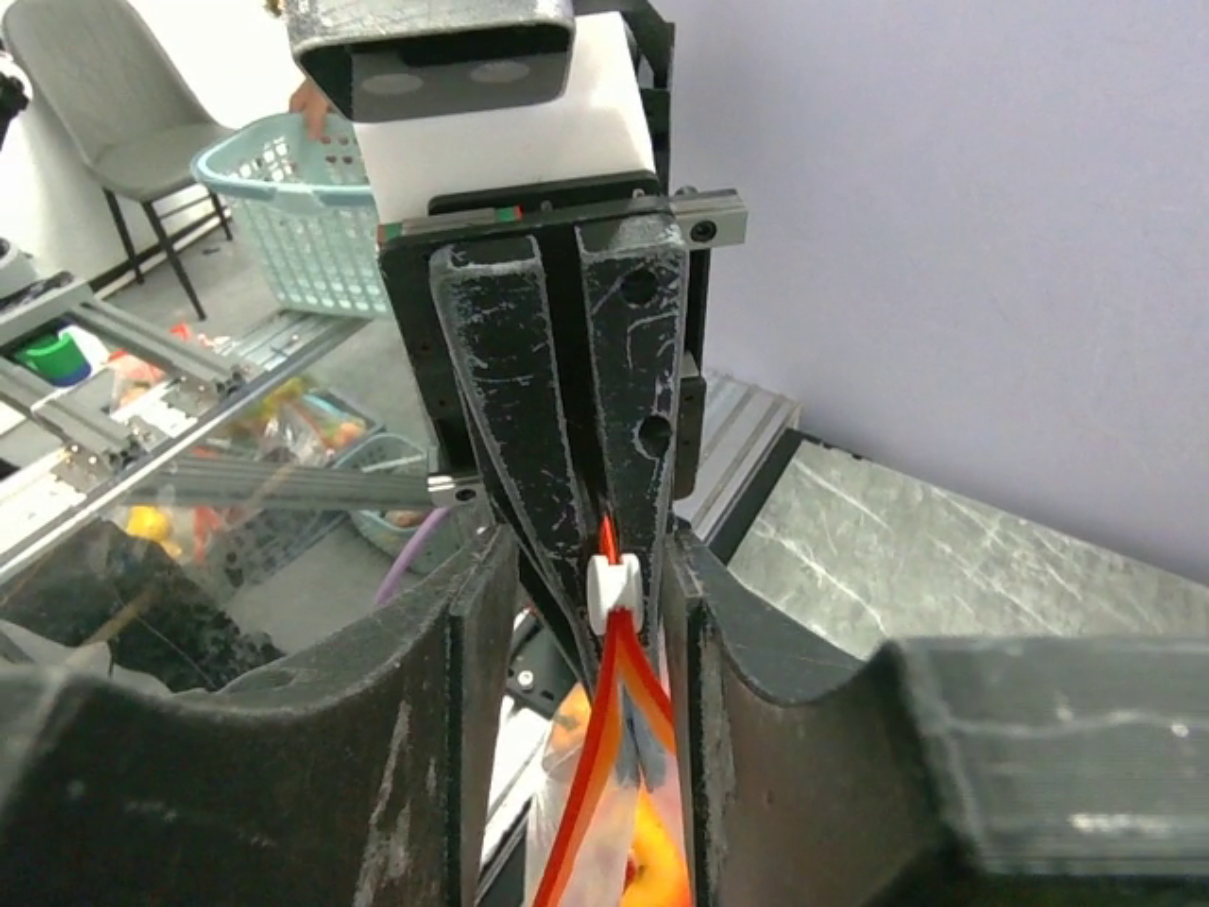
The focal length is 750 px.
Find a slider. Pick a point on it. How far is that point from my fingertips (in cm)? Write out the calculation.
Where the fingertips would meet: at (603, 532), depth: about 14.9 cm
Slider: at (611, 590), depth: about 15.6 cm
Ahead = object depth - fingertip depth = 15.6 - 14.9 = 0.7 cm
Right of the fingertips: about 0.1 cm
Down from the fingertips: about 1.3 cm
Total distance = sqrt(ahead^2 + right^2 + down^2) = sqrt(0.7^2 + 0.1^2 + 1.3^2) = 1.5 cm
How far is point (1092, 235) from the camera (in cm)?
50.2
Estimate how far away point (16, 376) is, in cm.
76.8
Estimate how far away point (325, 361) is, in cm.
84.5
